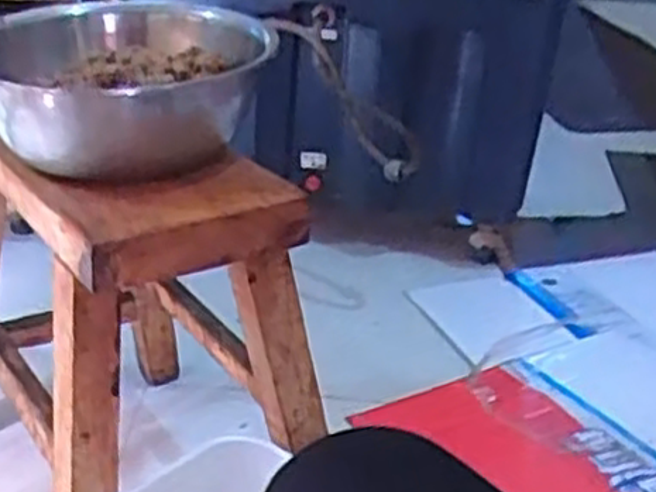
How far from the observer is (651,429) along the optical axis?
1.360m

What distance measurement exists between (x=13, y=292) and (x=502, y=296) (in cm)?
87.5

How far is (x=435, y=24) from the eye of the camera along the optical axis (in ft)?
4.880

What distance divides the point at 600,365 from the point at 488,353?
15.4cm

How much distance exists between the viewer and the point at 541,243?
1.717 metres

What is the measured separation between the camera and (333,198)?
1659 mm

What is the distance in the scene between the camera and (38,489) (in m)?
1.083

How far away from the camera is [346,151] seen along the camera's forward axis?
1648 mm

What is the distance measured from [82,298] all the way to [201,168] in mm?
170

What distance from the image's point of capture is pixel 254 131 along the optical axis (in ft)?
5.073

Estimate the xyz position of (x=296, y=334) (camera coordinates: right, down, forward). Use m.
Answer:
(-0.030, 0.085, 0.929)

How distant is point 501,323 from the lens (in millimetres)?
1481

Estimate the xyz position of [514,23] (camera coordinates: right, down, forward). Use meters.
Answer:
(0.257, -0.309, 1.474)

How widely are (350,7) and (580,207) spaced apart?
596mm

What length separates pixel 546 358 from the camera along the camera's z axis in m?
1.419

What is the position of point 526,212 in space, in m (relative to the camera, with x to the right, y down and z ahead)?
(0.334, -0.052, 1.737)

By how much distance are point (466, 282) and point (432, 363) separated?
10.37 inches
